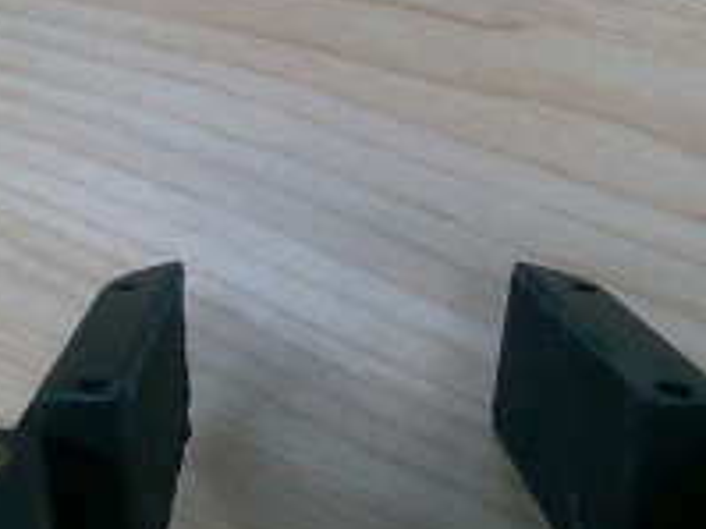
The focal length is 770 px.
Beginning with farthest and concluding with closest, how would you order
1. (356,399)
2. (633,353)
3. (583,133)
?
1. (583,133)
2. (356,399)
3. (633,353)

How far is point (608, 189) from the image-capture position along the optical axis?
13.0cm

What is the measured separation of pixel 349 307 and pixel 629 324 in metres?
0.049

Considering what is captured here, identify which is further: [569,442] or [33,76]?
[33,76]

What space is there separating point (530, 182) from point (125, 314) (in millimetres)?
75

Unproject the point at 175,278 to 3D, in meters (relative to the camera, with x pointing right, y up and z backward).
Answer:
(-0.022, -0.002, -0.092)

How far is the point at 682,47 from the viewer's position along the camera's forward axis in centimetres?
14.3

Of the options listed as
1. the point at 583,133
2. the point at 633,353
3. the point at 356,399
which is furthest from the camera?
the point at 583,133

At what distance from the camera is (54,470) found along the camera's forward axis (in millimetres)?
66

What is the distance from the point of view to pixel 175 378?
0.288 feet

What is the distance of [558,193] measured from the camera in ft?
0.426

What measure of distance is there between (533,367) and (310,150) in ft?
0.210

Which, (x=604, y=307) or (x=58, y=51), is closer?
(x=604, y=307)

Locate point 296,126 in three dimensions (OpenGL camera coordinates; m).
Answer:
(-0.011, 0.025, -0.140)

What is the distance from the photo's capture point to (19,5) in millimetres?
160

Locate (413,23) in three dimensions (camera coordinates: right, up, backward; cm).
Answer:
(1.1, 4.6, -15.0)

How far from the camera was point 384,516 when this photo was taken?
0.106 m

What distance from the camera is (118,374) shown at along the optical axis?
6.9 centimetres

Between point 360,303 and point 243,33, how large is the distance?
0.209ft

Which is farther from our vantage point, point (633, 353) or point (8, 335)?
point (8, 335)

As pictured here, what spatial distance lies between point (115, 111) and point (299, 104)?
0.116 ft

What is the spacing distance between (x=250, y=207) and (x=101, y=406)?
0.231 feet

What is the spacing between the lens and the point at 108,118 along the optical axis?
14.3 cm
